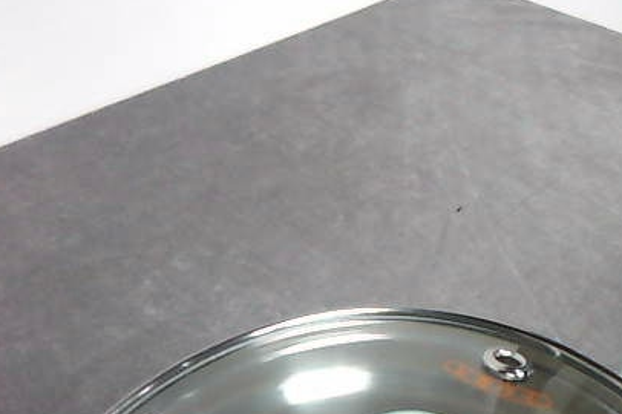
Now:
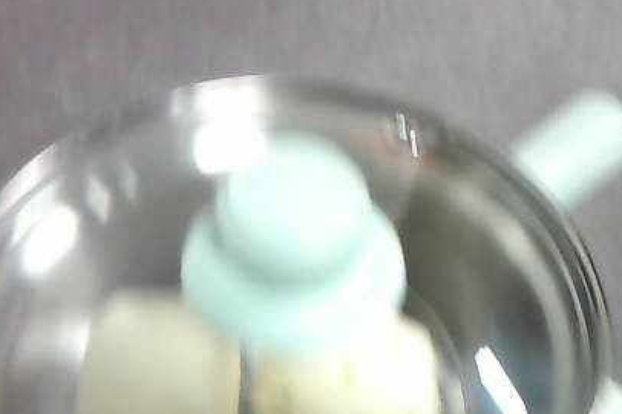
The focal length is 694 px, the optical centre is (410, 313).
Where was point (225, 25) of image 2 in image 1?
[304, 234]
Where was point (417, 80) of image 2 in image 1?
[490, 284]
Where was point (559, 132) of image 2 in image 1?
out of view
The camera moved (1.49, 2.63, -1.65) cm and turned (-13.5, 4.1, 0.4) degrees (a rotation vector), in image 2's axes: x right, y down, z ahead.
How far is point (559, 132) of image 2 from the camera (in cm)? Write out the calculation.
In image 1: out of view, so can't triangulate
Estimated depth ≈ 26.1 cm
